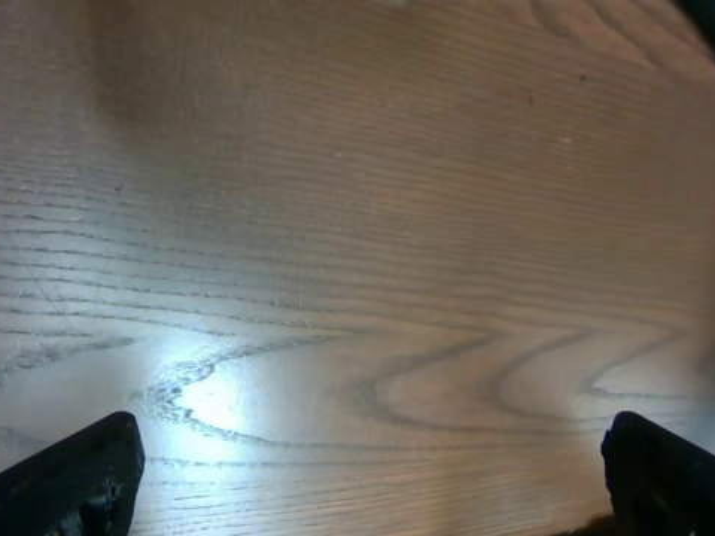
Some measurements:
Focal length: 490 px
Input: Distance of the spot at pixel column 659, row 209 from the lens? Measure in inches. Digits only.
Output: 13.8
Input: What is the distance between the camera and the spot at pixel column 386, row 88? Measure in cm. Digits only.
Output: 24.2
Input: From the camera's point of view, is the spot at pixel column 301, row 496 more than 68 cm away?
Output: Nope.
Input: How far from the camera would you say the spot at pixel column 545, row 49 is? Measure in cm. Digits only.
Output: 27.1
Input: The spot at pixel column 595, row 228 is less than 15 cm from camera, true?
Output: Nope.
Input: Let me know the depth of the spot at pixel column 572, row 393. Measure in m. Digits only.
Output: 0.379
